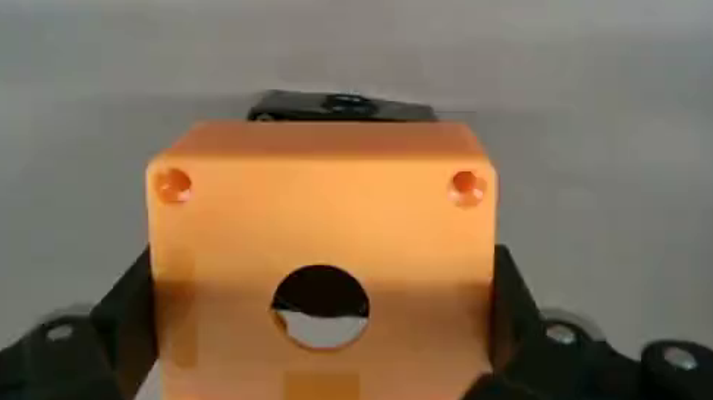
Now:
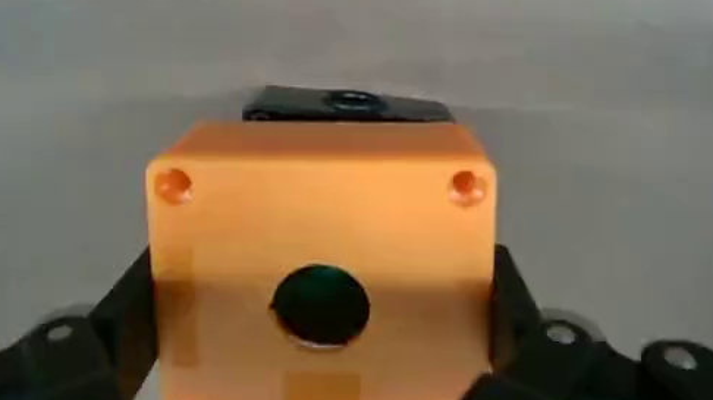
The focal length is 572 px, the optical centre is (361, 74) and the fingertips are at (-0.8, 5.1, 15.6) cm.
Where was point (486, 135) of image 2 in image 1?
[483, 136]
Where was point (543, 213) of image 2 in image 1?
[529, 210]
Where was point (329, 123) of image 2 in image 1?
[331, 123]
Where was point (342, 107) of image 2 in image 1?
[339, 109]
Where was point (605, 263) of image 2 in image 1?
[586, 260]
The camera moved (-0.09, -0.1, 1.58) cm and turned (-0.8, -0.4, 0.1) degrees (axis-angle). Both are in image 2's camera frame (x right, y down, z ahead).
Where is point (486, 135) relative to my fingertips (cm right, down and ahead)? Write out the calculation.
In image 1: (483, 136)
Lens distortion: small, but the shift is too small to rely on once the turn is undone
Estimated depth ≈ 20.9 cm
Right of the camera = (x - centre x) × depth / focal length = (486 - 361) × 20.9 / 572 = 4.6 cm
Down from the camera = (y - centre y) × depth / focal length = (135 - 74) × 20.9 / 572 = 2.2 cm
Offset = (right, down, depth) - fingertips = (4.6, 2.2, 20.9) - (-0.8, 5.1, 15.6) = (5.4, -2.9, 5.3) cm
Between the fingers? no
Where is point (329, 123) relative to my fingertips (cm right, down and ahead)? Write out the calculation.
In image 1: (331, 123)
Lens distortion: small
Corrected for the turn = (331, 123) rotated by (0.8, 0.4, -0.1) degrees = (335, 115)
Parallax in y = 115 - 123 = -8 px, too small to triangulate
Estimated depth ≈ 15.4 cm
Right of the camera = (x - centre x) × depth / focal length = (329 - 361) × 15.4 / 572 = -0.9 cm
Down from the camera = (y - centre y) × depth / focal length = (123 - 74) × 15.4 / 572 = 1.3 cm
Offset = (right, down, depth) - fingertips = (-0.9, 1.3, 15.4) - (-0.8, 5.1, 15.6) = (-0.1, -3.8, -0.2) cm
Between the fingers? no
